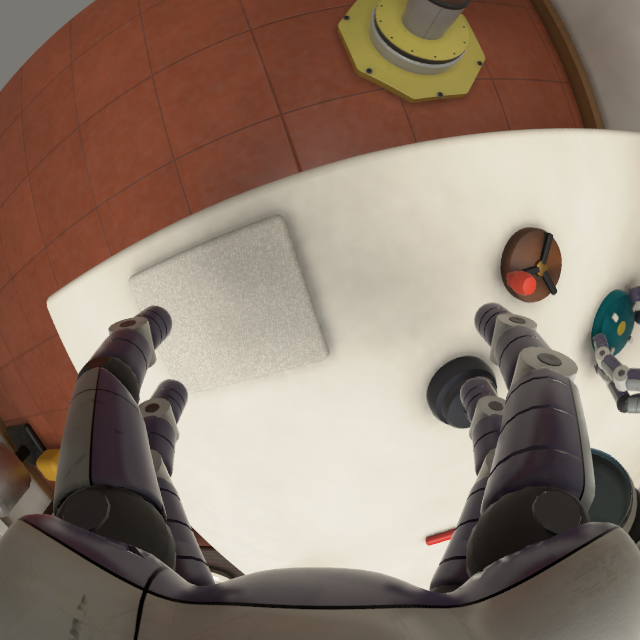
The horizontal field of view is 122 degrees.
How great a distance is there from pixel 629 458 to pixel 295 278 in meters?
1.10

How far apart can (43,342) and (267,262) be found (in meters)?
1.86

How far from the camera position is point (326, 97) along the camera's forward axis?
2.944ft

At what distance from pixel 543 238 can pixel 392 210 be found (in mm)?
203

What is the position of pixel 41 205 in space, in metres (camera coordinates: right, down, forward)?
(-1.435, -0.590, 0.998)

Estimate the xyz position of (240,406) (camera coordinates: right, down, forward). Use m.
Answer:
(-0.113, 0.122, 0.405)

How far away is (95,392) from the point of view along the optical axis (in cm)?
8.0

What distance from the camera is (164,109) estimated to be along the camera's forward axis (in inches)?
35.22

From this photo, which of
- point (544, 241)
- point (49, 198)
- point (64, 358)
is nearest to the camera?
point (544, 241)

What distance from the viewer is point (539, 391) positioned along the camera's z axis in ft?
0.26

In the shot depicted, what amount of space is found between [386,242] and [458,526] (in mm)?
289

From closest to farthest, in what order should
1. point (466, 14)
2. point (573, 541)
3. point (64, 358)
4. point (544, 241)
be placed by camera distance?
point (573, 541) < point (544, 241) < point (466, 14) < point (64, 358)

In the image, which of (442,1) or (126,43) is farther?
(126,43)

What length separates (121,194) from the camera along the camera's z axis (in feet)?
3.31

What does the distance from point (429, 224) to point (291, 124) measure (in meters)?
0.89

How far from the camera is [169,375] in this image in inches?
15.40

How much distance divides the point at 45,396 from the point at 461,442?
2332mm

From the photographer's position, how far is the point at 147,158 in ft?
3.16

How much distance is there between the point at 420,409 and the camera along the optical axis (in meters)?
0.40

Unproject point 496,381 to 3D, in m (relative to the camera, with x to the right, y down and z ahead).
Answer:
(0.262, 0.091, 0.389)

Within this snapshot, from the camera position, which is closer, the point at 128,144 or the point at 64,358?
the point at 128,144

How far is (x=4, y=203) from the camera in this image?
0.97 m

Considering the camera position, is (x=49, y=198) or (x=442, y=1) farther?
(x=49, y=198)
